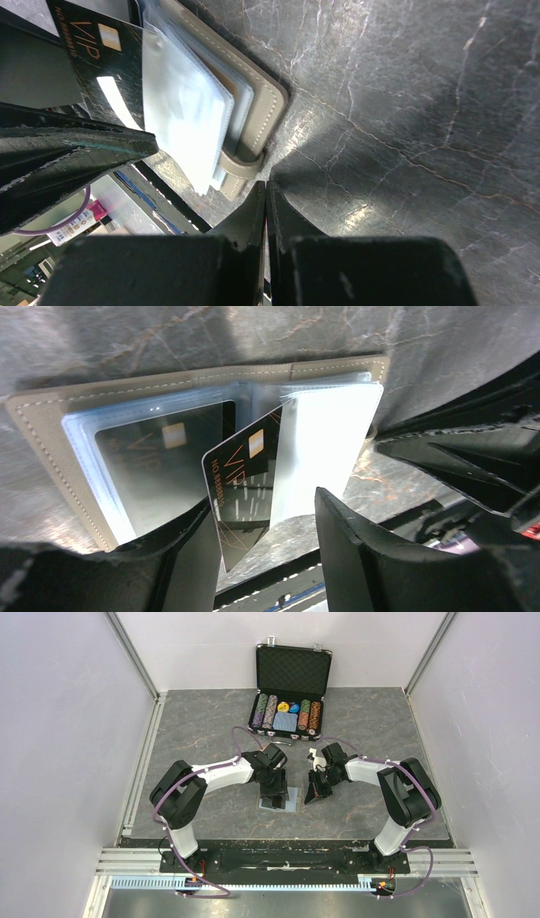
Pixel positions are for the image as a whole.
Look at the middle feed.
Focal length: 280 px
Straight-line range from the fingertips to the khaki card holder at column 44, row 426: 10.1 centimeters.
